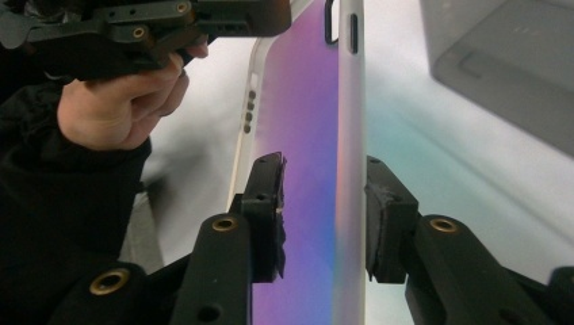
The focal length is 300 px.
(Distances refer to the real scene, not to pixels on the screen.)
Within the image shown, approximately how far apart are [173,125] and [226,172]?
0.441ft

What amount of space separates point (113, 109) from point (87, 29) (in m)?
0.05

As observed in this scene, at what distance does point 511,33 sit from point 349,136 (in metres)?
0.24

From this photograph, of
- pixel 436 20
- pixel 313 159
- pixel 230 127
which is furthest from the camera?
pixel 230 127

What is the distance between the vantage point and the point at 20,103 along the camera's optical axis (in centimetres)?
18.8

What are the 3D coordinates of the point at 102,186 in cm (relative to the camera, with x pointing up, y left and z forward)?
(-1.8, 13.7, 21.7)

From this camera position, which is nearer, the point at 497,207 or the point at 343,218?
the point at 343,218

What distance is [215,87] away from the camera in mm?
381

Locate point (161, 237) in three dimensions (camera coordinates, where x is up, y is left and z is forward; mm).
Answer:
(-78, 129, 304)

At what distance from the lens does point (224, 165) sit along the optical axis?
12.18 inches

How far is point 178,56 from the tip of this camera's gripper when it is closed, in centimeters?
9.8

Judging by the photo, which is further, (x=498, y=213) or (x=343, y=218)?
(x=498, y=213)

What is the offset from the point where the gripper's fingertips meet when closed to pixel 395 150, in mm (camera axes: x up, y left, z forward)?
(15, -76, 116)

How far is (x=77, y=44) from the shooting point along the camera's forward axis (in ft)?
0.42

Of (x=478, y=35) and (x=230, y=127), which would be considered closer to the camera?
(x=478, y=35)

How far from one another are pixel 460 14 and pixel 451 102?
7.1cm

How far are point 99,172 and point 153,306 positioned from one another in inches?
7.34

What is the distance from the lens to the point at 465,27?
0.24 m

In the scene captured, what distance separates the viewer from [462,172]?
7.84 inches

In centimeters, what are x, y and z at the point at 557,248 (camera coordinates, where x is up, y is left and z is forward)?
(-4.7, -14.8, 16.0)

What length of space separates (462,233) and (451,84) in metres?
0.20

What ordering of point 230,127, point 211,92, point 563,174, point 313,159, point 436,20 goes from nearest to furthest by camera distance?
1. point 313,159
2. point 563,174
3. point 436,20
4. point 230,127
5. point 211,92

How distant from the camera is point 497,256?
17.0 cm

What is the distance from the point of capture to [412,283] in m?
0.07

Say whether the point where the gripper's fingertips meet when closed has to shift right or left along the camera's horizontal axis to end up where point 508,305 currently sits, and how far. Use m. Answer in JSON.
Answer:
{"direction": "right", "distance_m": 0.028}

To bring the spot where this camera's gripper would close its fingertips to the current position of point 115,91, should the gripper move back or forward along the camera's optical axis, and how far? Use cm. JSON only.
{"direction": "forward", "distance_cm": 4.6}

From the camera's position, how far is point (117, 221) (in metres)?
0.24
